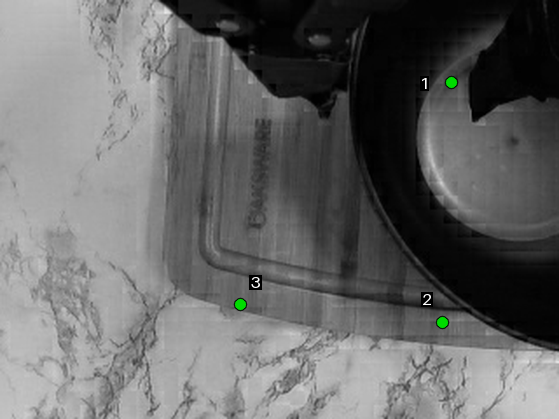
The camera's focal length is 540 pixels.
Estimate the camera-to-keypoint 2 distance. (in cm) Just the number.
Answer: 23.5
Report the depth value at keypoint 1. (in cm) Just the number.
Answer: 24.4
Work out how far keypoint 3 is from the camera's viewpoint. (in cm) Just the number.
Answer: 23.5
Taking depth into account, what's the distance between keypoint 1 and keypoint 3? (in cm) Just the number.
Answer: 13.8
